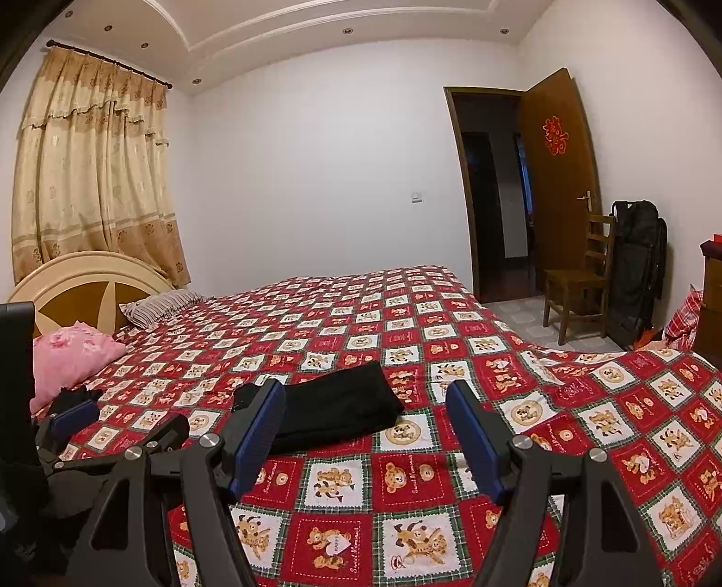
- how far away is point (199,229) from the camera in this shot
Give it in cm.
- 230.9 cm
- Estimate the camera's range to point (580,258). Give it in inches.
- 69.2 in
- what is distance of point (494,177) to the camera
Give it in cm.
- 363.1 cm
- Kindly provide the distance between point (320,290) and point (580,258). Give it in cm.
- 199.3 cm
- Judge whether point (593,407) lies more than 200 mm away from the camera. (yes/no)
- yes
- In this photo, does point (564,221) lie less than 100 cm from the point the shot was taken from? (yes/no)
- no
